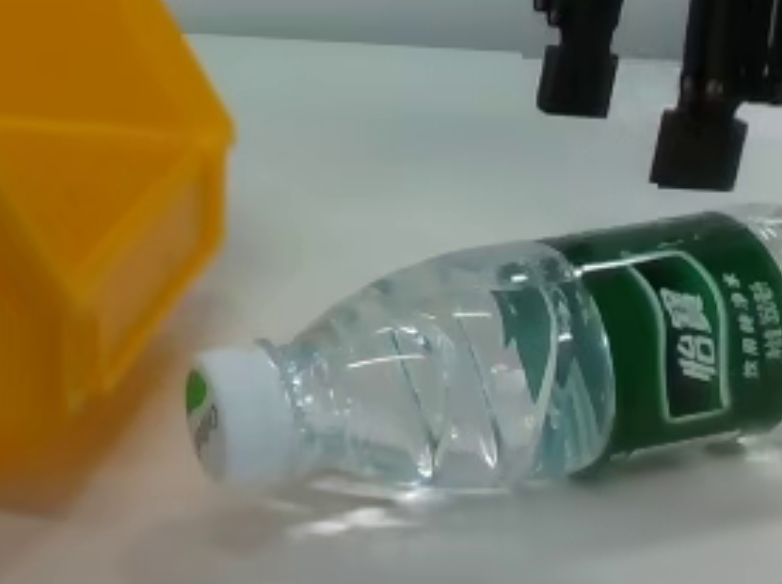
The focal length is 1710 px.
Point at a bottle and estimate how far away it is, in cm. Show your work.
Position in the image: (489, 368)
Endpoints: (513, 246), (551, 477)
Span in pixels = √((551 - 513)² + (477 - 246)²) = 234 px
Real span ≈ 5.8 cm
Distance from the camera = focal length × real span / span in pixels = 1710 × 5.8 / 234 = 42.4 cm
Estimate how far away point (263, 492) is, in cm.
44.8
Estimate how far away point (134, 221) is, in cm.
46.1
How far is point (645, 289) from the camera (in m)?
0.43
